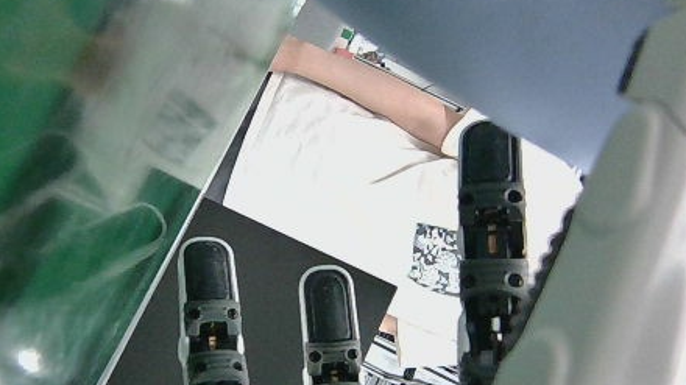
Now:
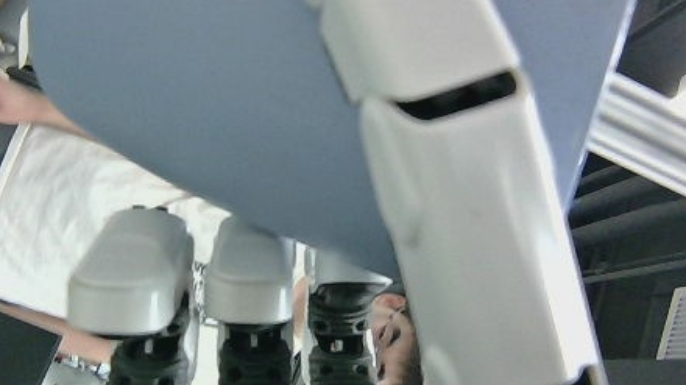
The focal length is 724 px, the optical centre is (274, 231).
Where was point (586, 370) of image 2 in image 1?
on the gripper
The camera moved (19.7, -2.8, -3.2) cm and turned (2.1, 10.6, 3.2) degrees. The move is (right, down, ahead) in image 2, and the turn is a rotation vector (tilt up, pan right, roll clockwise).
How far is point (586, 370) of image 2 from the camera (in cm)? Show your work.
In image 1: it moves with the camera, so can't triangulate
Depth by eye: about 7.3 cm
